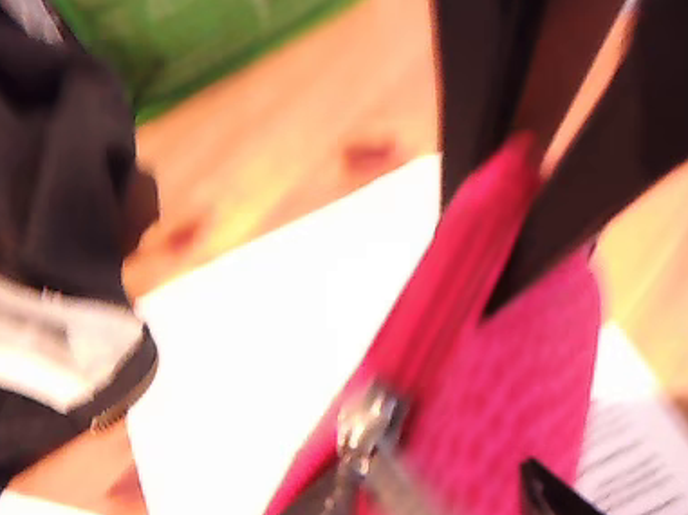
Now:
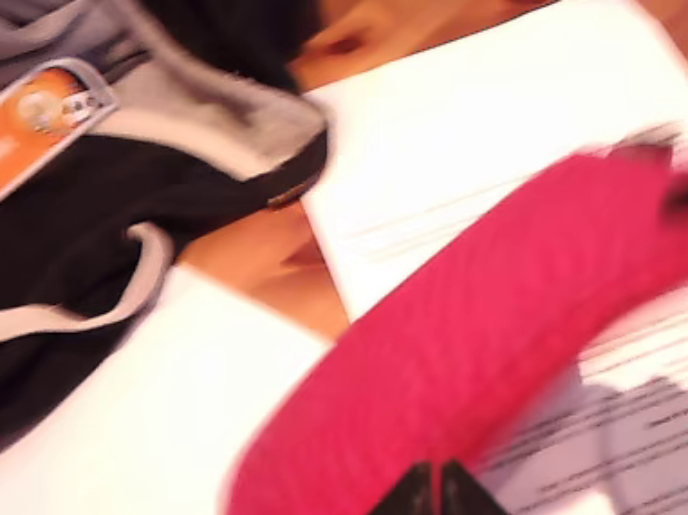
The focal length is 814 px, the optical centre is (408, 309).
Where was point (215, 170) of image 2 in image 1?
[30, 401]
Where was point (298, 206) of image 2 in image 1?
[123, 425]
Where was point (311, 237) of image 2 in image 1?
[132, 462]
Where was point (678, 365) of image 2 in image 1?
out of view
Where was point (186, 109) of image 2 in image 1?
[2, 338]
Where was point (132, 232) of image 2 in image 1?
out of view
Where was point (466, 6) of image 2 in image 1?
[305, 175]
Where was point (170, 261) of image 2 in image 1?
out of view
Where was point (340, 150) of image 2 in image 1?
[169, 357]
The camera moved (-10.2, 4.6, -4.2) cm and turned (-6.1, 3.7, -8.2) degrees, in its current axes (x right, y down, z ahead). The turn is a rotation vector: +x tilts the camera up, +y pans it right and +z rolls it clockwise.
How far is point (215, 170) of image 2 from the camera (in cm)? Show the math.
Match in image 1: (30, 401)
Lens distortion: small
Without the rotation = (30, 401) rotated by (6.1, -3.7, 8.2) degrees = (-38, 256)
Disparity in x = -38 - 215 = -253 px
Pixels from centre = -38 - 408 = -446 px
Depth = (focal length · move right - pixels from centre · move ahead) / disparity = (814 · (-10.2) - (-446) · (-4.2)) / (-253) = (-8302.8 - 1873.2) / (-253) = -10176 / (-253) = 40.2 cm
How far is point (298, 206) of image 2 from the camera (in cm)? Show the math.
Match in image 1: (123, 425)
Lens distortion: small
Without the rotation = (123, 425) rotated by (6.1, -3.7, 8.2) degrees = (57, 293)
Disparity in x = 57 - 298 = -241 px
Pixels from centre = 57 - 408 = -351 px
Depth = (focal length · move right - pixels from centre · move ahead) / disparity = (814 · (-10.2) - (-351) · (-4.2)) / (-241) = (-8302.8 - 1474.2) / (-241) = -9777 / (-241) = 40.6 cm
